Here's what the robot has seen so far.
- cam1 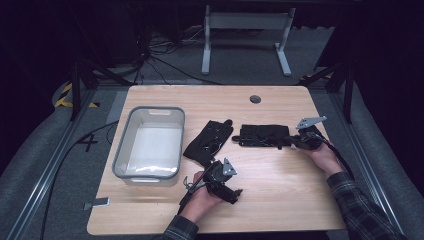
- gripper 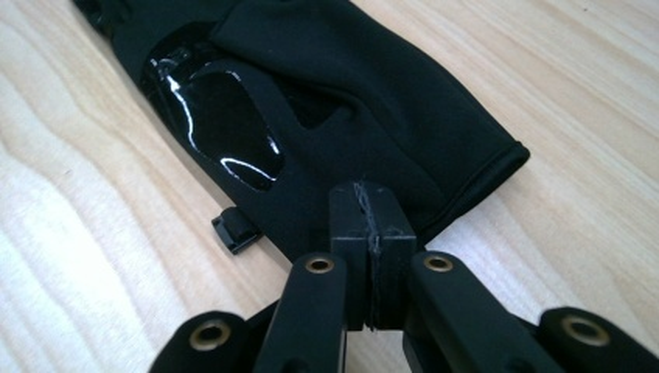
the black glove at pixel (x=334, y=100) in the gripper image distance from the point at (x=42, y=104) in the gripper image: 11.5 cm
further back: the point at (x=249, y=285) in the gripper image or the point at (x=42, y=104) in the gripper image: the point at (x=42, y=104) in the gripper image
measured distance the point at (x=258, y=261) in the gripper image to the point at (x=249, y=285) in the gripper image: 0.9 cm
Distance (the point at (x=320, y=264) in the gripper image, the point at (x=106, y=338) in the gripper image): 7.7 cm
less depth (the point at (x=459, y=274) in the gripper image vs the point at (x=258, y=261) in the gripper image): the point at (x=459, y=274) in the gripper image
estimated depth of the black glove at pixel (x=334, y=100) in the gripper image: 11.8 cm
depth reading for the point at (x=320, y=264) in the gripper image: 6.8 cm
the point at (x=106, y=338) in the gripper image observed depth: 9.9 cm
